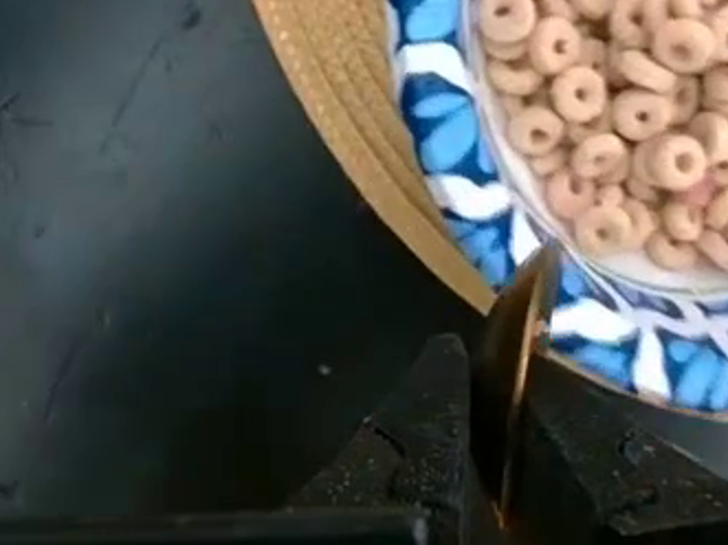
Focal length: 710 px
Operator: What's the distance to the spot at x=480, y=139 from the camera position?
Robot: The camera is 5.8 inches from the spot at x=480, y=139.
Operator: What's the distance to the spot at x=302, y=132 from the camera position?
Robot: The camera is 7.4 inches from the spot at x=302, y=132.
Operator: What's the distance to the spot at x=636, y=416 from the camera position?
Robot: The camera is 8.3 inches from the spot at x=636, y=416.
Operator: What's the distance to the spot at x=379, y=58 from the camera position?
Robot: The camera is 7.4 inches from the spot at x=379, y=58.
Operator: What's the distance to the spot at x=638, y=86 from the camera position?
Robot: The camera is 6.9 inches from the spot at x=638, y=86.
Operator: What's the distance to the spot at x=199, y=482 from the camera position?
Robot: The camera is 7.5 inches from the spot at x=199, y=482.
